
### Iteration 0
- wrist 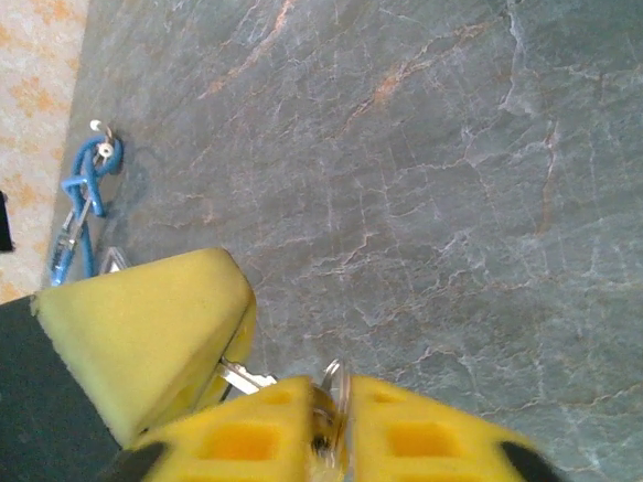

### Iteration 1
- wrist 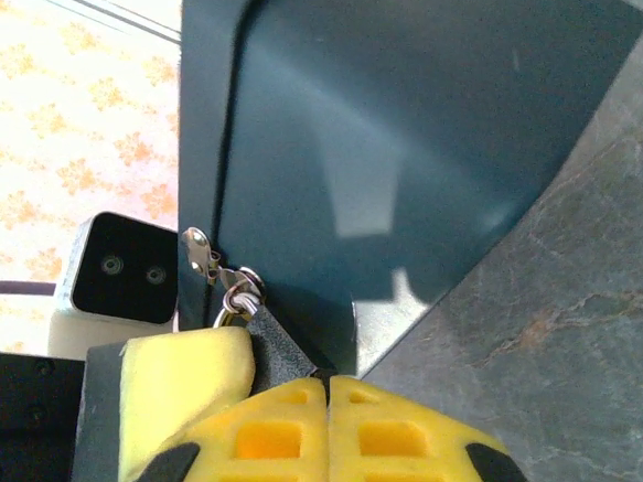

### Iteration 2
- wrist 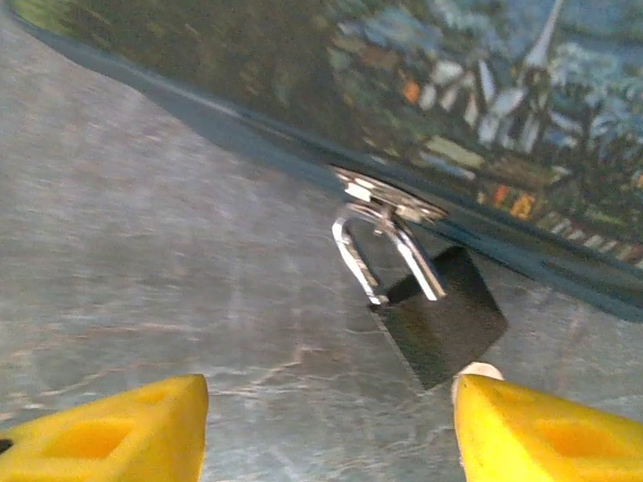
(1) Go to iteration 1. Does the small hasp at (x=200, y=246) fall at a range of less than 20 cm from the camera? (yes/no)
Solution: Yes
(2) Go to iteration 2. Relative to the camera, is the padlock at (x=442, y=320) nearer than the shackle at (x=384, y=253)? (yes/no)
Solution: Yes
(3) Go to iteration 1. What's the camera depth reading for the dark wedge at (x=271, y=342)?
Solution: Somewhere near 10.9 cm.
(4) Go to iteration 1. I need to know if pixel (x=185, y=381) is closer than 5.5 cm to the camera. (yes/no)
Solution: No
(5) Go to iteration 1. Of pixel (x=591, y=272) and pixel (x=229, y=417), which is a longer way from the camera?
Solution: Pixel (x=591, y=272) is farther.
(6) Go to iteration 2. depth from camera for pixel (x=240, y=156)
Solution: Roughly 14.9 cm from the viewpoint.
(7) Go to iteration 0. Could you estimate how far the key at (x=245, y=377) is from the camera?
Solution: Close to 11.5 cm.
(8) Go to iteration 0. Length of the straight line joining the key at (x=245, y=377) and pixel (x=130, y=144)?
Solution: It comes to 37.6 cm.
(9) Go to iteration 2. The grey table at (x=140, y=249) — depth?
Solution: Looks like 15.3 cm.
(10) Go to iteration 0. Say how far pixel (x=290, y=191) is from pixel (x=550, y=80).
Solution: Close to 14.1 cm.
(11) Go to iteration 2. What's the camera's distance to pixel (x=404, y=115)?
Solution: Looks like 6.6 cm.
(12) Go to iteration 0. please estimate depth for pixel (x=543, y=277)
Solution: Looks like 14.7 cm.
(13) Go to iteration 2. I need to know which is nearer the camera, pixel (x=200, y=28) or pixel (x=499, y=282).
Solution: The closer one is pixel (x=200, y=28).
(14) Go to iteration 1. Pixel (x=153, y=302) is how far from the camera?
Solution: 18.3 cm from the camera.
